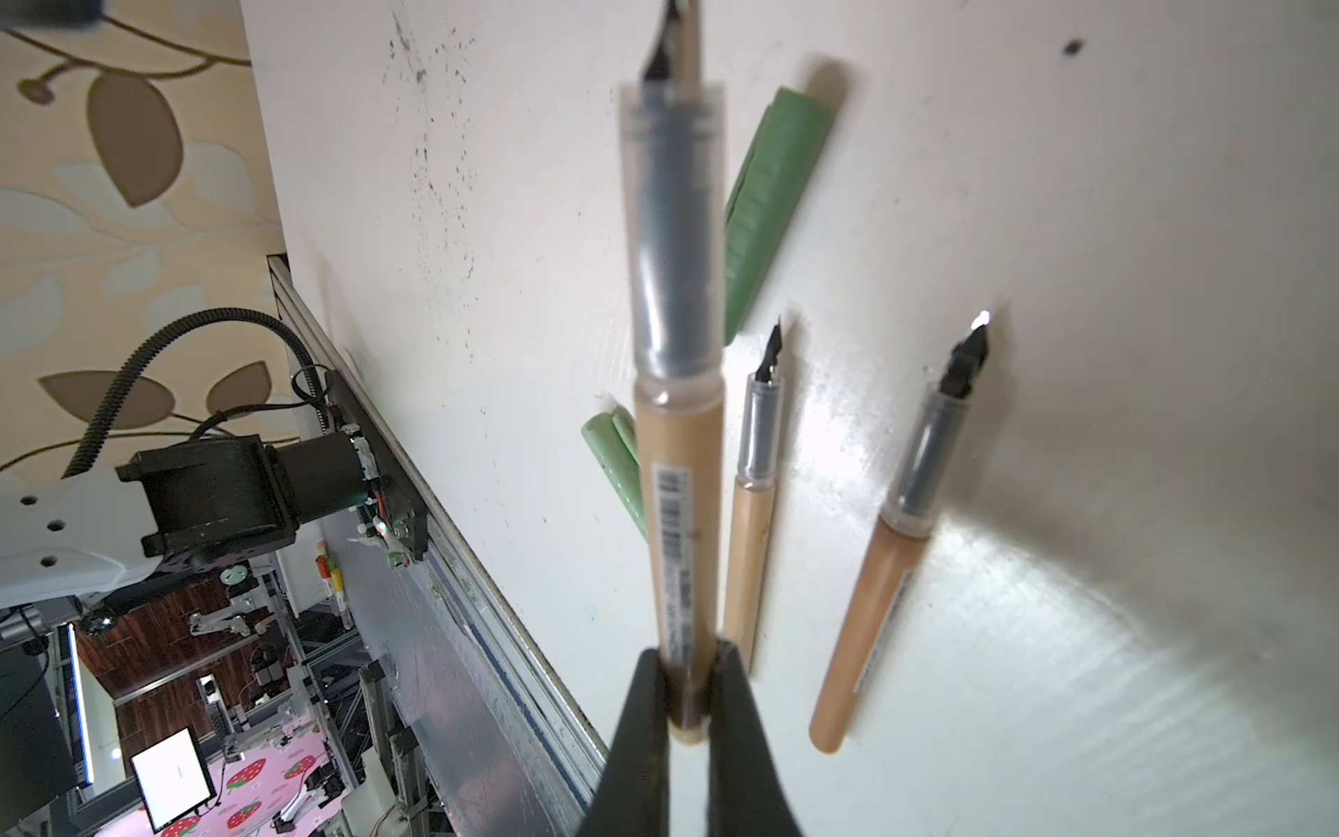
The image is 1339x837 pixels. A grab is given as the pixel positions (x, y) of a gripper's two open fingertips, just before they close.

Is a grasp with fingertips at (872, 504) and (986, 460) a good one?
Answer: No

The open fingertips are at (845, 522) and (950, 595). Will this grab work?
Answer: Yes

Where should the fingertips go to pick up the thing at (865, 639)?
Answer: [[825, 543], [956, 622]]

